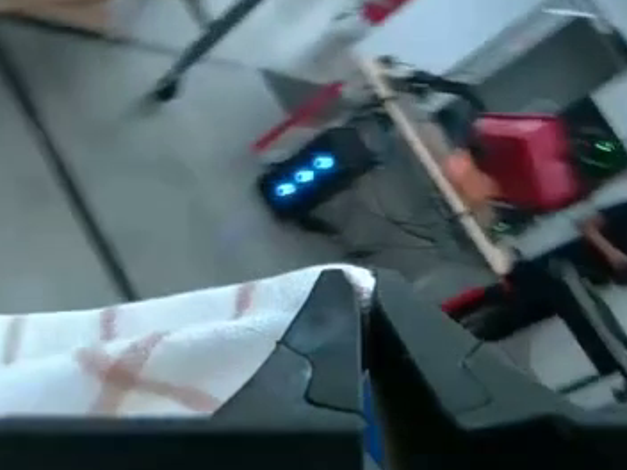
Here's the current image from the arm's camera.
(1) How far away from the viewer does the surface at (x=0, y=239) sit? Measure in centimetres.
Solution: about 155.3 centimetres
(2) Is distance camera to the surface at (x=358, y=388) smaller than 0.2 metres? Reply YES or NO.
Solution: YES
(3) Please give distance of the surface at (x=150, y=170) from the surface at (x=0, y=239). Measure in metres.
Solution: about 0.791 metres
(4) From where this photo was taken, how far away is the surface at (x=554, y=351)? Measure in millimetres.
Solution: about 3763 millimetres
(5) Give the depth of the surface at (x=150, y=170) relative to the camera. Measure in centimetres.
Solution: about 226.6 centimetres
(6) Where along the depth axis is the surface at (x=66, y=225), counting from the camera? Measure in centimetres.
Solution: about 177.1 centimetres
